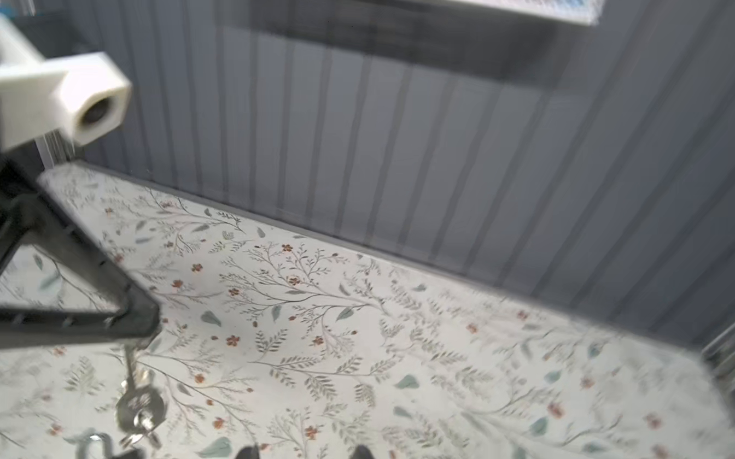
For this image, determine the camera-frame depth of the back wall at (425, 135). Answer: 0.561 metres.
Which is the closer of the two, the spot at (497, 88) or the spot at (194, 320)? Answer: The spot at (194, 320).
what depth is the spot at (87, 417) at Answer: 0.318 metres.
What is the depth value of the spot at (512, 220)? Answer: 0.596 metres.
